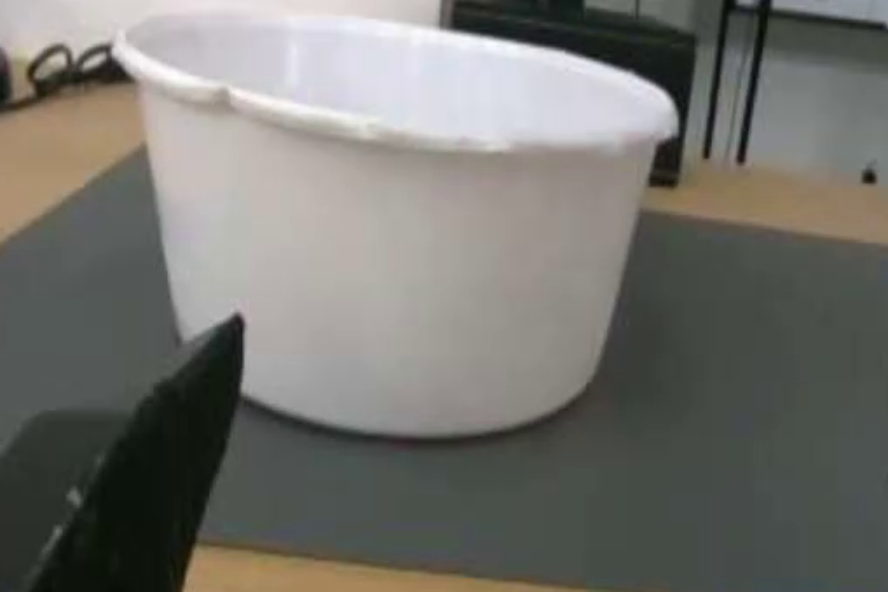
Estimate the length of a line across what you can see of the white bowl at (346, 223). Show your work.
Actual size ≈ 17.1 cm
Edge pixels: (158, 197), (623, 262)
Apparent size = sqrt((623 - 158)^2 + (262 - 197)^2) = 470 px
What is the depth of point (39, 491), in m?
0.09
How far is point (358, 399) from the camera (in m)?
0.29
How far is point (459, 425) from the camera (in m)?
0.31
